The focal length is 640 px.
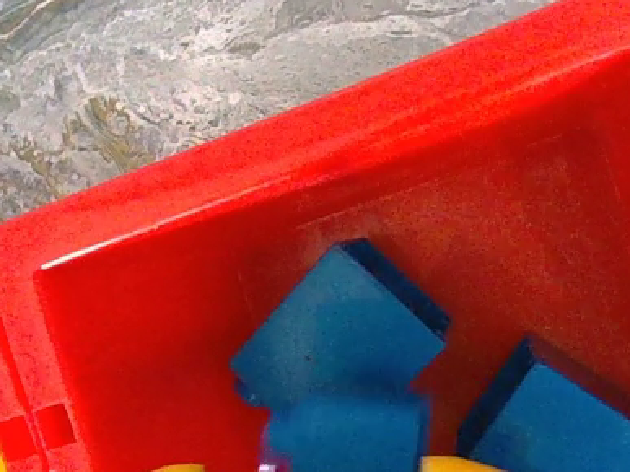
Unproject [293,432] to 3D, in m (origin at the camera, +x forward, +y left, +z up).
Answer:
(0.110, 0.004, -0.034)

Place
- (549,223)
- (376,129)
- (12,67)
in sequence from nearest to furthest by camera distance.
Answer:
(376,129)
(549,223)
(12,67)

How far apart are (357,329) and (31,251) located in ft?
0.216

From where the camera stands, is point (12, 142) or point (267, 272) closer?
point (267, 272)

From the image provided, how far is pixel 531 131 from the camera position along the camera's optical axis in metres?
0.144

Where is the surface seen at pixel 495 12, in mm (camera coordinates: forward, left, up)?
(157, -44, 55)

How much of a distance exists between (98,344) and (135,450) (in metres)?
0.020

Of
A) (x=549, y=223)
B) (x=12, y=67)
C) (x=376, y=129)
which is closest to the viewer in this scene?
(x=376, y=129)

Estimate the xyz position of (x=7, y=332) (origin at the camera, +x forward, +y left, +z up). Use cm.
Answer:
(10.4, 5.1, -1.6)

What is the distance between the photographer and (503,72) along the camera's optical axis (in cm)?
8.4

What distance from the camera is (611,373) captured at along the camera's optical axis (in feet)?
0.495

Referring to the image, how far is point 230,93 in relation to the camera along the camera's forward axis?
0.177 meters

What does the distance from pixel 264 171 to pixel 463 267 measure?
81 mm

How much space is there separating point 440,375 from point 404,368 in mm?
32

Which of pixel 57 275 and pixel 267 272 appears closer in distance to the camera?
pixel 57 275

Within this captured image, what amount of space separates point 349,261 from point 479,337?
4.6 centimetres

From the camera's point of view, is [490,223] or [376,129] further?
[490,223]

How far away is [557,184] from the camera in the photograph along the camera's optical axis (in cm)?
15.2

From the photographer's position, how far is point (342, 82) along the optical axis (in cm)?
16.8

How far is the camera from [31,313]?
4.05 inches

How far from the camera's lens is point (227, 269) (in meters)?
0.169

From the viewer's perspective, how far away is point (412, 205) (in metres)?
0.161

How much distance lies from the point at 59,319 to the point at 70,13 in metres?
0.121
